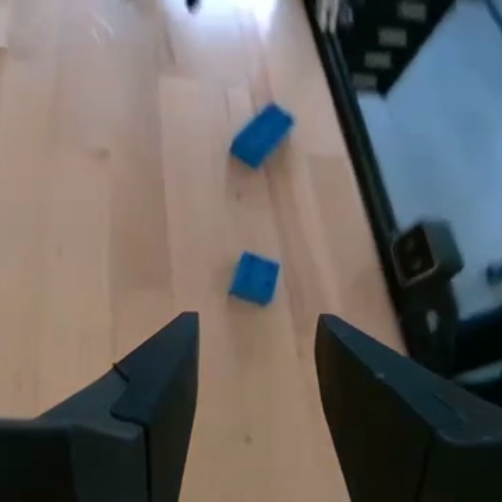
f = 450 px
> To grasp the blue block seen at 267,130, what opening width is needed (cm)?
about 3.6 cm
